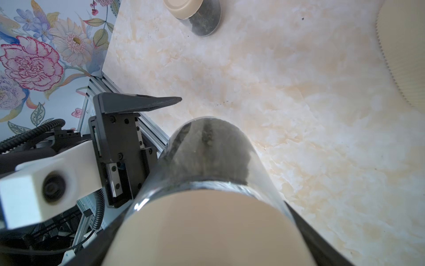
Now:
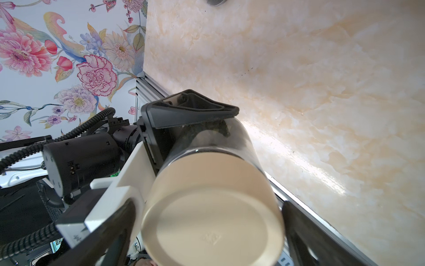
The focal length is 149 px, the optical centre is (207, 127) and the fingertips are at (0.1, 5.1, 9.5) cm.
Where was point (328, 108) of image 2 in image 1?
[284, 147]
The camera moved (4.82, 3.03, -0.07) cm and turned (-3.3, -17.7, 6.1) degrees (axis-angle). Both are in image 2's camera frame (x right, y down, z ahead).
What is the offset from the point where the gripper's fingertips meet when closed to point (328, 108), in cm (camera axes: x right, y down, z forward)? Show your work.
Match in image 1: (284, 147)
Lens distortion: small
With the camera's turn undone = (284, 147) rotated by (3.3, 17.7, -6.1) degrees = (357, 129)
Disparity in x = 357 - 328 = 29 px
Pixels from centre = 357 - 207 = 150 px
Depth = (focal length * move right - pixels from centre * move ahead) / disparity = (149 * 4.82 - 150 * (-0.07)) / 29 = (718.18 - (-10.5)) / 29 = 728.68 / 29 = 25.1 cm
Right of the camera ≈ 20.5 cm
Down from the camera ≈ -3.1 cm
From the fingertips = (right, down, depth) - fingertips = (20.5, -3.1, 25.1) - (0.1, 5.1, 9.5) = (20.4, -8.2, 15.6) cm
Between the fingers? no
